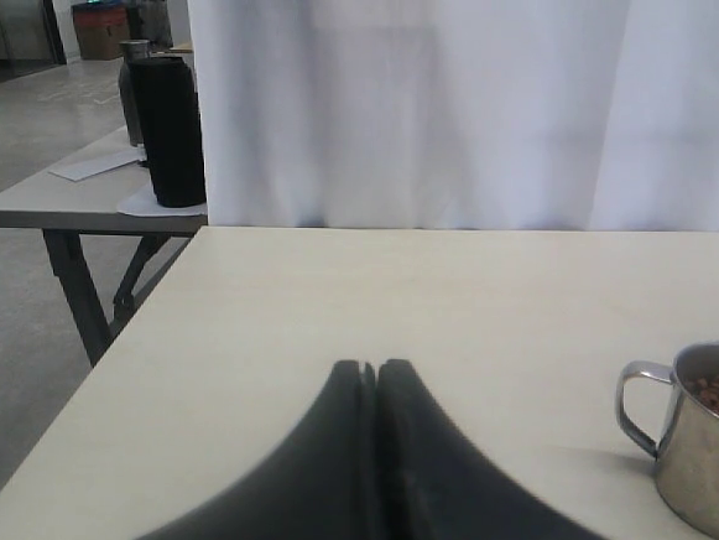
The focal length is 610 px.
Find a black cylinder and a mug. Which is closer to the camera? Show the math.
Black cylinder: at (163, 86), depth ≈ 65.3 cm
Mug: at (717, 467), depth ≈ 31.3 cm
Depths: 31.3 < 65.3
Closer to the camera: mug
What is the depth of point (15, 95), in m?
3.182
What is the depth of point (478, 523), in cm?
6.3
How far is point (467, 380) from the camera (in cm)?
44.8
